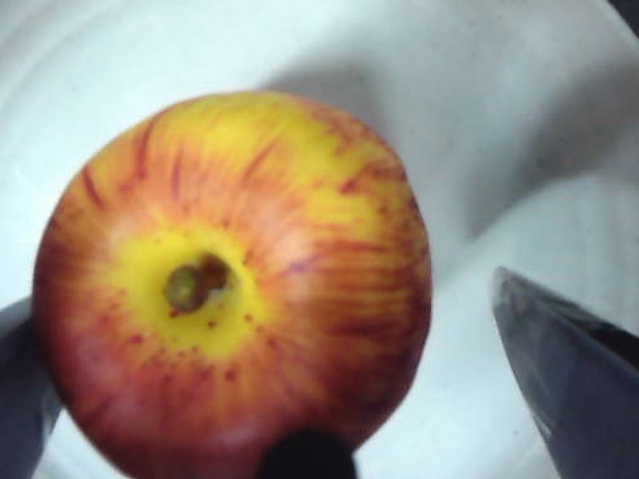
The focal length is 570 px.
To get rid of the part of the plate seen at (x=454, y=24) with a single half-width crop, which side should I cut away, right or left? Right
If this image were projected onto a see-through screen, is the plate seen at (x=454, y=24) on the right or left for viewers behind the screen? Left
